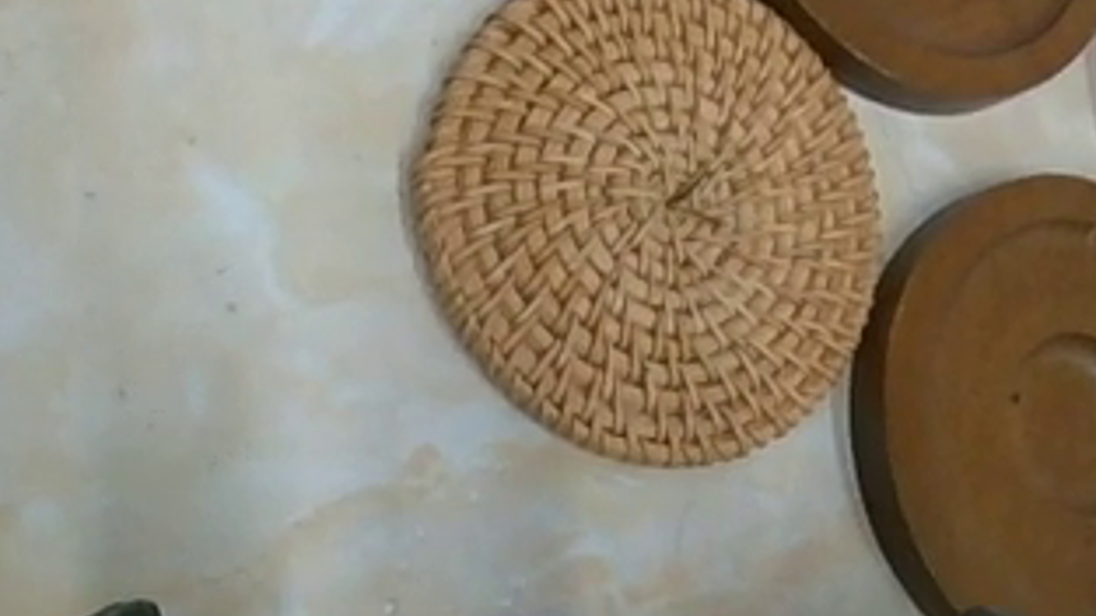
**Question:** the tan woven coaster @ x=646, y=183 broader than 8 inches
**Answer:** no

